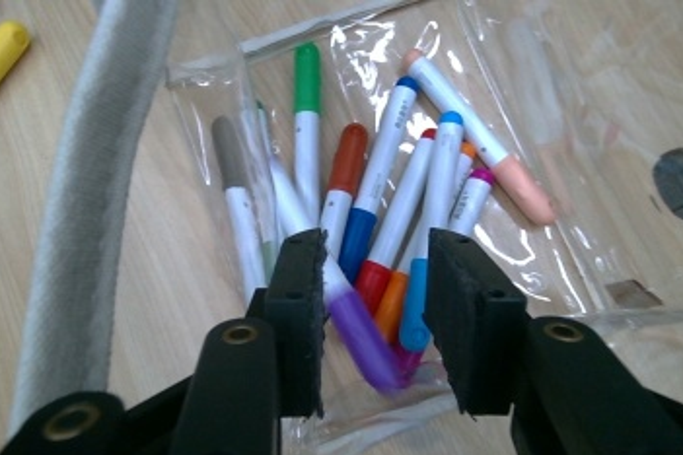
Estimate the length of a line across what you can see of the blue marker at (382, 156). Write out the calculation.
Actual span ~ 12.5 cm
Opposite edges: (345, 275), (407, 76)
Span in the image = sqrt((407 - 345)**2 + (275 - 76)**2) = 208 px
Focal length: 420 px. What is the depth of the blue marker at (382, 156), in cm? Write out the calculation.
Depth = focal length * actual span / span in the image = 420 * 12.5 / 208 = 25.2 cm
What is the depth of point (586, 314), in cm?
24.9
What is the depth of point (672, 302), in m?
0.252
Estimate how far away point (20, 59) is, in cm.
26.3
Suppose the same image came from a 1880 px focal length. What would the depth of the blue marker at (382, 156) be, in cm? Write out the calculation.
Depth = focal length * actual span / span in the image = 1880 * 12.5 / 208 = 113.0 cm
